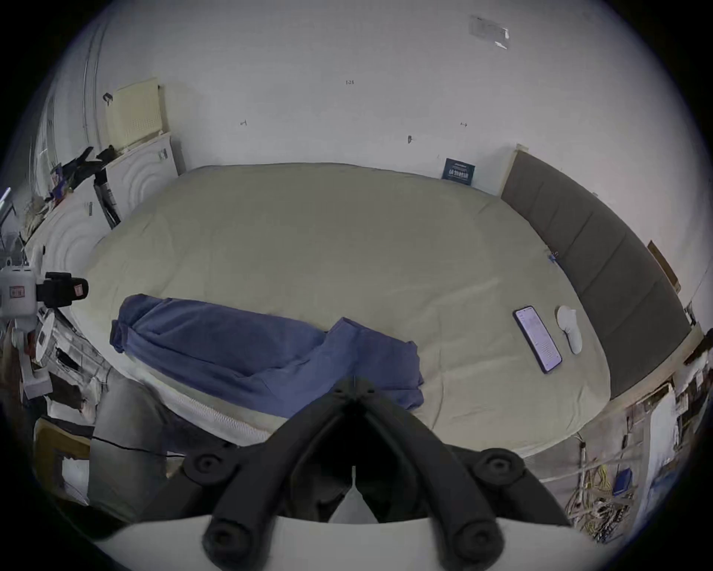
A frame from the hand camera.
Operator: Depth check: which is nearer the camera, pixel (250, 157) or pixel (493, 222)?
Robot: Pixel (493, 222)
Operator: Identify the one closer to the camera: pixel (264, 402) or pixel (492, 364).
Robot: Pixel (264, 402)
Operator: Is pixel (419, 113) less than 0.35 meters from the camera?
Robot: No
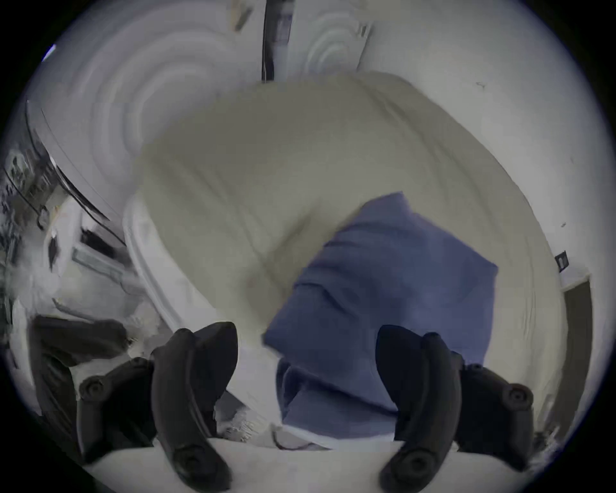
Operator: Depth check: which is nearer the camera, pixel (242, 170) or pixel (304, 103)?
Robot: Pixel (242, 170)
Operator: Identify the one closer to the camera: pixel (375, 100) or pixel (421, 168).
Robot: Pixel (421, 168)
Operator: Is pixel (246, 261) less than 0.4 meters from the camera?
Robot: Yes
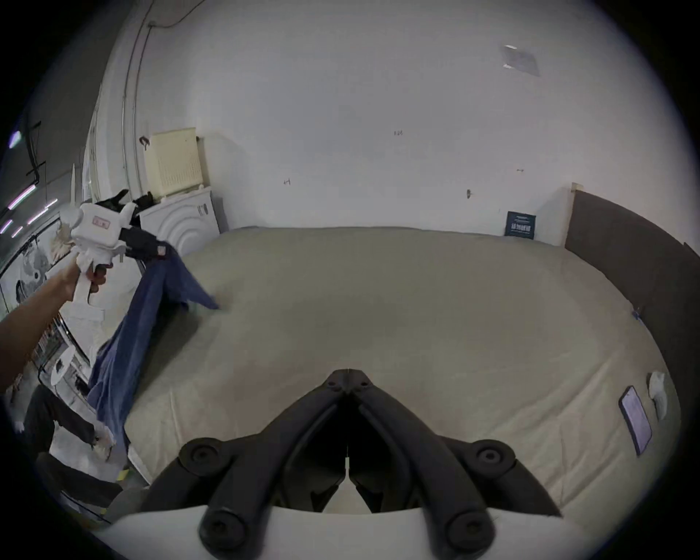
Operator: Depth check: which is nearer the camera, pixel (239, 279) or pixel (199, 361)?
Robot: Pixel (199, 361)
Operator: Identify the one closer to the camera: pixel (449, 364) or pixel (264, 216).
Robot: Pixel (449, 364)
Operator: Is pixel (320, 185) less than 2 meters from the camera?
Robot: Yes
